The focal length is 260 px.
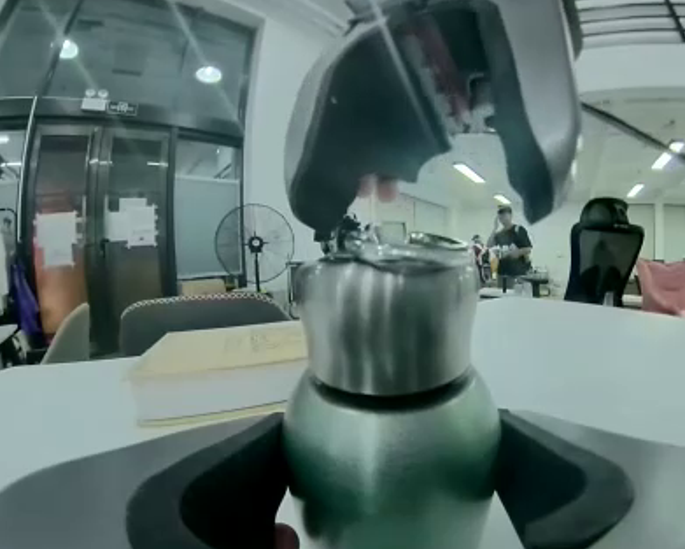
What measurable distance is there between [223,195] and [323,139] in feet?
12.075

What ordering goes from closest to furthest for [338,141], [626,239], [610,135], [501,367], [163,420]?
1. [338,141]
2. [163,420]
3. [501,367]
4. [626,239]
5. [610,135]

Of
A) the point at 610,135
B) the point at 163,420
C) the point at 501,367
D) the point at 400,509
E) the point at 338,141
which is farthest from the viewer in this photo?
the point at 610,135

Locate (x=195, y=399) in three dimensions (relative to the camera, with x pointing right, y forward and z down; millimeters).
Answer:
(-127, 200, 102)

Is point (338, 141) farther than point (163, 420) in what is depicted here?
No

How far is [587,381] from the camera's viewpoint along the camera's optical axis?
7.53 inches

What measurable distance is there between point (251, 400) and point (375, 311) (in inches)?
8.09

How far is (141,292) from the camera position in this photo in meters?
2.661

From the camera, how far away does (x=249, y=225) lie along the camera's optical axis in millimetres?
3001

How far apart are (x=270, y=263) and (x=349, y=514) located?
3.127 meters

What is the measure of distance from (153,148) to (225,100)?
1173 mm

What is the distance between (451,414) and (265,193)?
141.76 inches

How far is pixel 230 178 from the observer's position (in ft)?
10.997

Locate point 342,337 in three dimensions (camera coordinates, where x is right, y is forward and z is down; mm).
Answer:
(0, 65, 16)

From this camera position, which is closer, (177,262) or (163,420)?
(163,420)

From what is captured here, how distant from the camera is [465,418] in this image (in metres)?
0.064

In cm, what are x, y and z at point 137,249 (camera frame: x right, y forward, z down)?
(-228.7, 264.1, -29.2)

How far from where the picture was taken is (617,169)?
243.5 cm

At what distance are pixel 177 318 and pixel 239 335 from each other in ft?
0.708

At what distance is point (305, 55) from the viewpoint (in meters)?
3.594

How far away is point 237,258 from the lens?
3291 mm

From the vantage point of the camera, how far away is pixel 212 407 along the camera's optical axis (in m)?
0.205

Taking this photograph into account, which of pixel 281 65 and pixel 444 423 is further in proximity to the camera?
pixel 281 65
